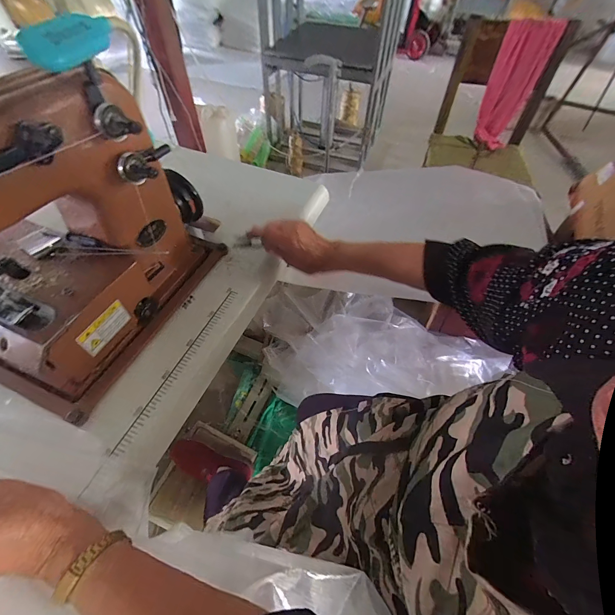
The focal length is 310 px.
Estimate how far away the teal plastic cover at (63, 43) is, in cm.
21.0
